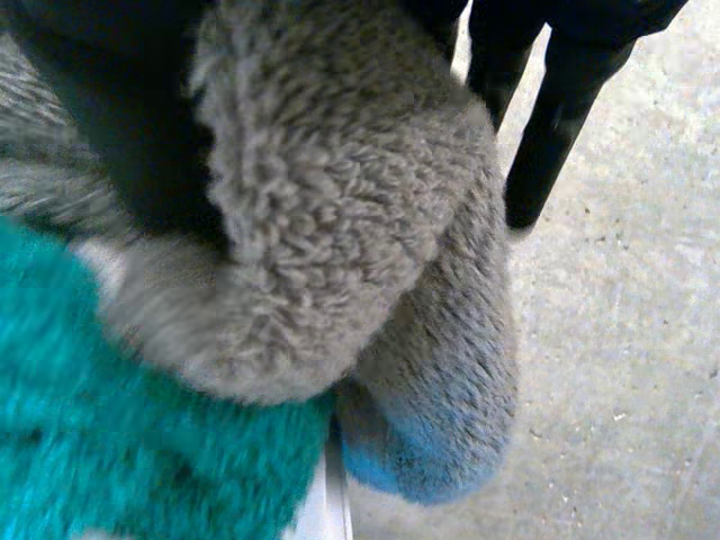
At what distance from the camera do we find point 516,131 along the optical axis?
0.48 meters

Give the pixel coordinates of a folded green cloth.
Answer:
(113, 440)

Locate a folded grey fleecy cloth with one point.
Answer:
[338, 225]
